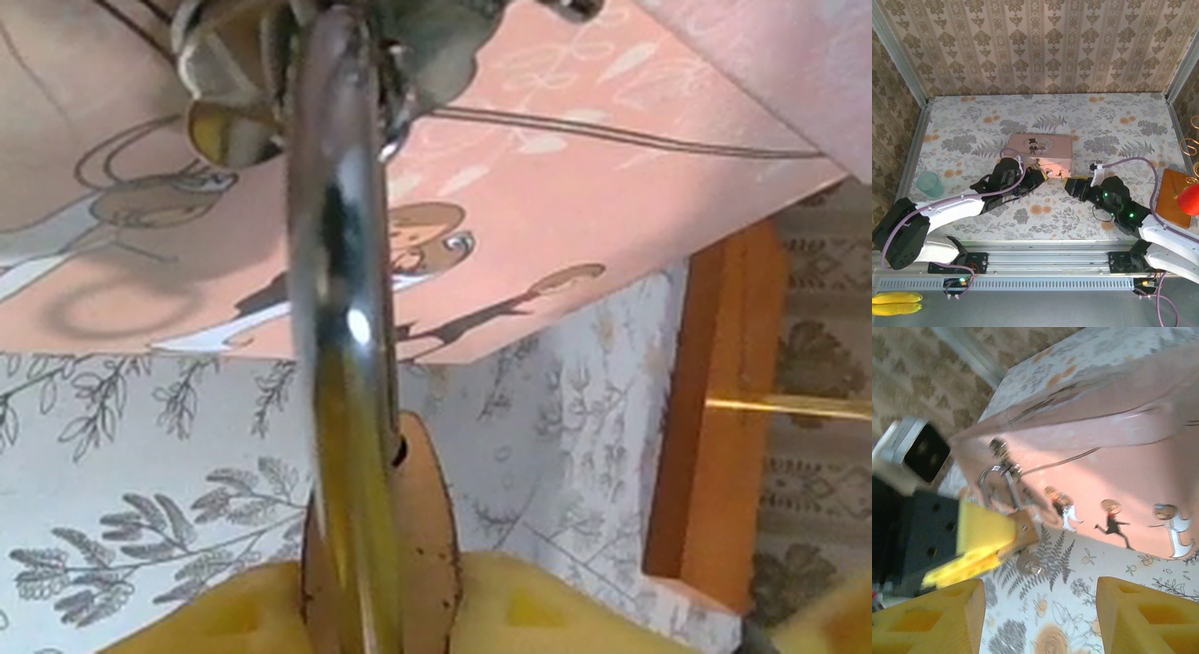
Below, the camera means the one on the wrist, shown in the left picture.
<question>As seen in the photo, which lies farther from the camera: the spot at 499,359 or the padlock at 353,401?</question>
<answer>The spot at 499,359.</answer>
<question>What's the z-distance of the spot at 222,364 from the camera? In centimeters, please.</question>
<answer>Approximately 24.9 centimeters.</answer>
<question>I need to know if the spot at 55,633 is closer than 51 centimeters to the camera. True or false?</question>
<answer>True.</answer>
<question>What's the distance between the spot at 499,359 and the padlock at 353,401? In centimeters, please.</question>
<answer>I'd say 30.2 centimeters.</answer>
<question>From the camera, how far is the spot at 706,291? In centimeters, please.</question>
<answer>The depth is 53.5 centimeters.</answer>
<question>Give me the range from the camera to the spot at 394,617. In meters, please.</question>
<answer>0.078 meters.</answer>
